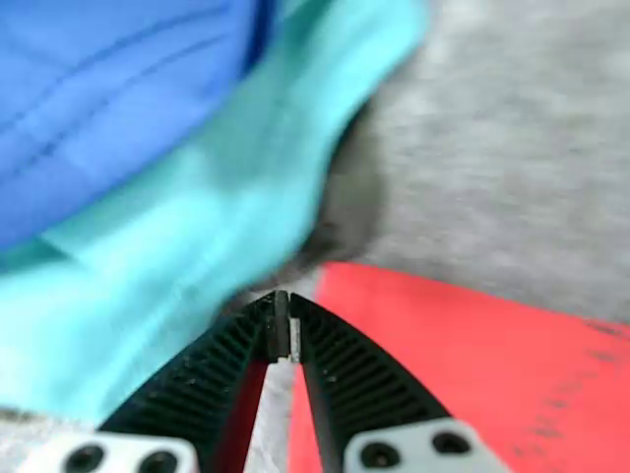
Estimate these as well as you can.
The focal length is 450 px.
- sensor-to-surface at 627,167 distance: 13.6 cm
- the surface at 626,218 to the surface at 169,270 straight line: 14.6 cm
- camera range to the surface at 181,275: 14.6 cm
